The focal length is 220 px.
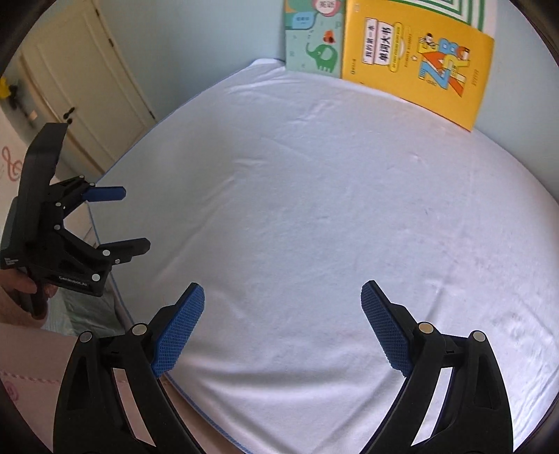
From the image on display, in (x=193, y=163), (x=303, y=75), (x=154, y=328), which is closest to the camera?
(x=154, y=328)

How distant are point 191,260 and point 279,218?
12.3cm

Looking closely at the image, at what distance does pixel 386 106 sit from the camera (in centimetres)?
34.7

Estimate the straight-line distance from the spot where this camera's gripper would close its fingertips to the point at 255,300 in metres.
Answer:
0.103

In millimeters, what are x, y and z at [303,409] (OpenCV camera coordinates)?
(21, 179, 155)

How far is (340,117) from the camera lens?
342 millimetres

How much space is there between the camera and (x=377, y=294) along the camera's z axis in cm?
9.3

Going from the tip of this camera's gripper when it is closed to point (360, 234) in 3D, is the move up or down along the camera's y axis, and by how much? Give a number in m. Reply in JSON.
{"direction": "up", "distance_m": 0.028}

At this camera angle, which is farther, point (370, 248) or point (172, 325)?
point (370, 248)

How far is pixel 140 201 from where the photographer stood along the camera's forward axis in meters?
0.326

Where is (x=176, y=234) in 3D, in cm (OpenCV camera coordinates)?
(-14.8, 1.0, 27.6)

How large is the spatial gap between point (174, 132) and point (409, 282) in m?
0.529

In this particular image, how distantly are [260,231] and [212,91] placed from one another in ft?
1.596

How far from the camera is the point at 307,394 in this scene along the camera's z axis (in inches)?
6.41

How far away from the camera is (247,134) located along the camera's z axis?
355 mm

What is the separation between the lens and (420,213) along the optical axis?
23.2cm

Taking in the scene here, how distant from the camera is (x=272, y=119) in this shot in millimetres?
366

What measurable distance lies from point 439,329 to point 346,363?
0.109 m

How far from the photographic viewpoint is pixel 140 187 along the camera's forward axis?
0.345m

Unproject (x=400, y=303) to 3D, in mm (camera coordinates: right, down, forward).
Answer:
(123, 79, 190)

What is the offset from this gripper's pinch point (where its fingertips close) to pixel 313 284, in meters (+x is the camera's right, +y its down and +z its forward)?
(0.032, 0.022, 0.088)

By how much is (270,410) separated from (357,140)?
1.246 feet

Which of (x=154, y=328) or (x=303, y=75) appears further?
(x=303, y=75)

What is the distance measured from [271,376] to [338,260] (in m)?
0.141

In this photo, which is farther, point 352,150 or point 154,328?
point 352,150

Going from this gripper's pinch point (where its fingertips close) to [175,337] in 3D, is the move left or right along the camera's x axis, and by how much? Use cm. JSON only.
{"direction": "left", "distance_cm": 4.6}

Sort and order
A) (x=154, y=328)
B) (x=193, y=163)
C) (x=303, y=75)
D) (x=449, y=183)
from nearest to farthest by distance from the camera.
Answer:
(x=154, y=328)
(x=449, y=183)
(x=193, y=163)
(x=303, y=75)
